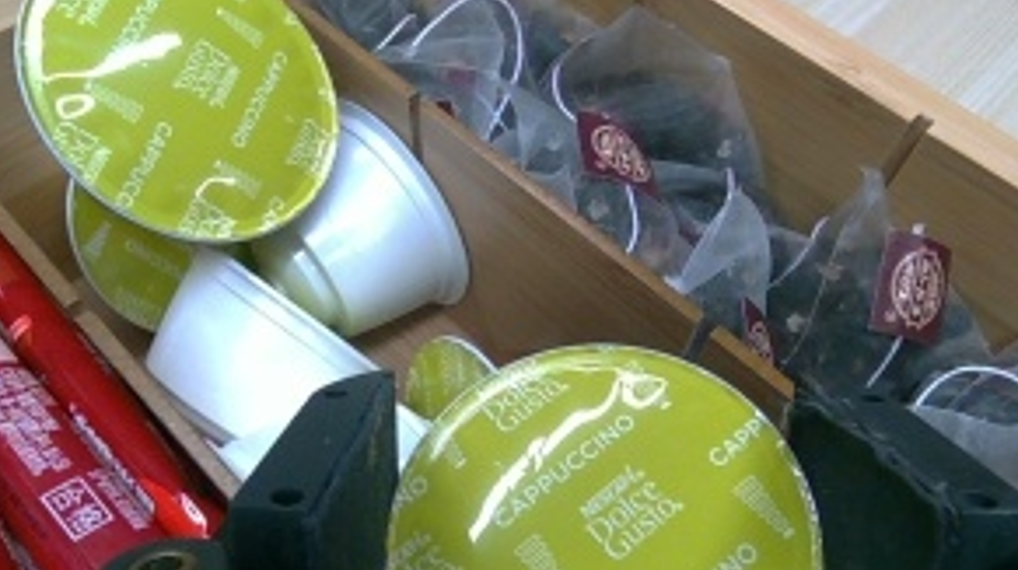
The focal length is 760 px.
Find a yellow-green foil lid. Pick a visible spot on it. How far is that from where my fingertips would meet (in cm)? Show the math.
Where the fingertips would meet: pixel (593, 442), depth ≈ 11.4 cm
Yellow-green foil lid: pixel (606, 540), depth ≈ 8.2 cm
Ahead = object depth - fingertip depth = 8.2 - 11.4 = -3.2 cm
Right of the fingertips ≈ -0.1 cm
Down from the fingertips ≈ 0.8 cm
Straight-line distance = sqrt(ahead^2 + right^2 + down^2) = sqrt((-3.2)^2 + (-0.1)^2 + 0.8^2) = 3.3 cm
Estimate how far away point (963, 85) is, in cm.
27.0
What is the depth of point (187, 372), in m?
0.144
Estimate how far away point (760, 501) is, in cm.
8.5
